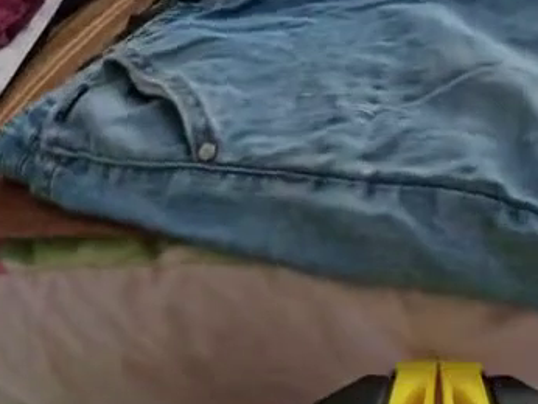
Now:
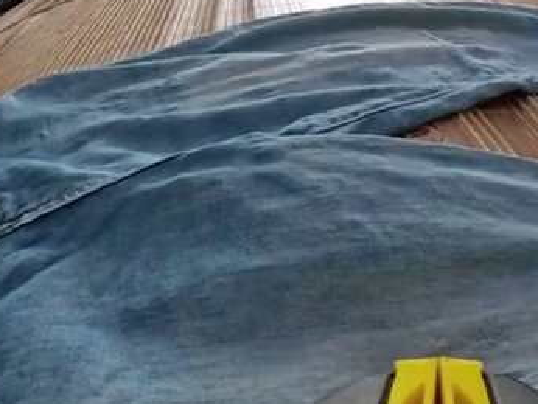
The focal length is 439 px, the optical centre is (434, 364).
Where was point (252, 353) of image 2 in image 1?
out of view
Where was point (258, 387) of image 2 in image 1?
out of view
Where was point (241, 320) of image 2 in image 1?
out of view
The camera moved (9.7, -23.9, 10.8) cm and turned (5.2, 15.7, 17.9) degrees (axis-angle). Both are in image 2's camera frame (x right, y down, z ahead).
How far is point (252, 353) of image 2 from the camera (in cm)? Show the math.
Same point in image 1: out of view, so can't triangulate
Depth by eye ≈ 26.5 cm
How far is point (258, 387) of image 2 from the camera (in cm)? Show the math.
Same point in image 1: out of view, so can't triangulate
Depth by eye ≈ 25.4 cm
